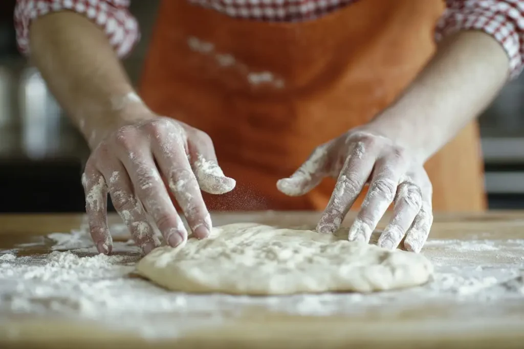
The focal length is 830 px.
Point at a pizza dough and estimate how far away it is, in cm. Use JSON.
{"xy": [281, 262], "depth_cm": 79.4}
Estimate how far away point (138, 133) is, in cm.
90.9
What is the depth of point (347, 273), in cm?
76.3
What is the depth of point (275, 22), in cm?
118.3
